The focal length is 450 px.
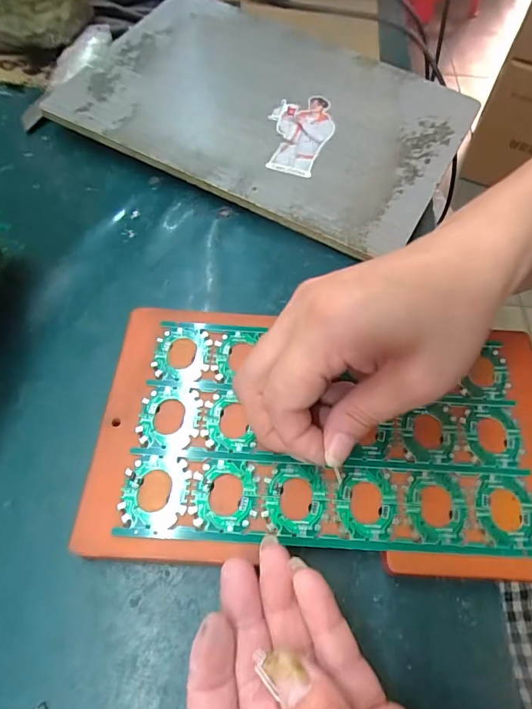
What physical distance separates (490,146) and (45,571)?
1.639 metres

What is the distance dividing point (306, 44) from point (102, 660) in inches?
18.77

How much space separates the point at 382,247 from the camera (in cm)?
30.7

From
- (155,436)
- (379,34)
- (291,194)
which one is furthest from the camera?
(379,34)

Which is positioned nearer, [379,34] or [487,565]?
[487,565]

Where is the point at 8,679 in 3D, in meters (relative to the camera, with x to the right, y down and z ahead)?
(-0.110, 0.140, 0.191)

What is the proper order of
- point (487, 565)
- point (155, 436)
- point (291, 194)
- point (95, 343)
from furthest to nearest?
point (291, 194) → point (95, 343) → point (155, 436) → point (487, 565)

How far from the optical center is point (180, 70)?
1.279 feet

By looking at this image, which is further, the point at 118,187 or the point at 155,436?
the point at 118,187

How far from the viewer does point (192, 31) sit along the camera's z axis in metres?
0.416

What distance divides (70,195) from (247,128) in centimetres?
14.4

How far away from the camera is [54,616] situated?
20.3 cm

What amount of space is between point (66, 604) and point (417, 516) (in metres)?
0.169

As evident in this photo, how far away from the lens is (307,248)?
0.324 m

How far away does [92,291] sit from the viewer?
0.991ft

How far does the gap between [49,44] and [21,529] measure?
1.329 ft

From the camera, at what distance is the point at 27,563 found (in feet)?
0.708

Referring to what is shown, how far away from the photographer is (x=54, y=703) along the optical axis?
0.186m

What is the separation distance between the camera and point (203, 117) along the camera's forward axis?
14.19 inches

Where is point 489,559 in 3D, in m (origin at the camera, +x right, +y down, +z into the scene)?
(0.104, 0.095, 0.195)

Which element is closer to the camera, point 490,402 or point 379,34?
point 490,402

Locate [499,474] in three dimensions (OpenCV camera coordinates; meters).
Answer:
(0.119, 0.062, 0.216)

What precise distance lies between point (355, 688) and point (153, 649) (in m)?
0.092
